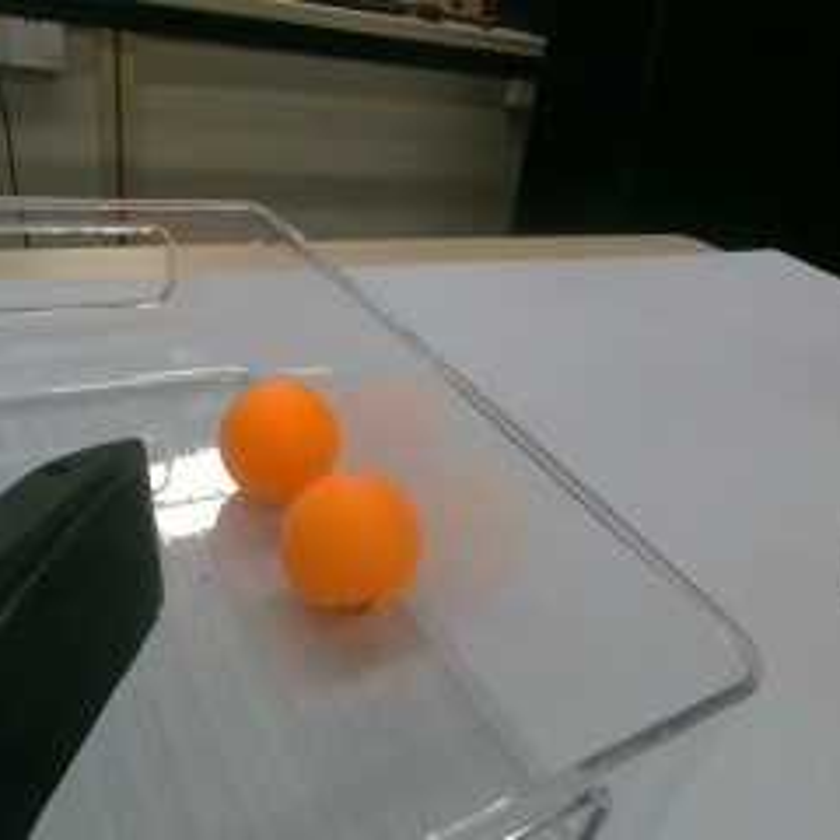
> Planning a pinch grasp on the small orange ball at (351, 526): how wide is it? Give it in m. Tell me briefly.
The small orange ball at (351, 526) is roughly 0.038 metres across.
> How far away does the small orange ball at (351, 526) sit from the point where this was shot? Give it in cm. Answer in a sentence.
Relative to the camera, the small orange ball at (351, 526) sits at a depth of 20.7 centimetres.
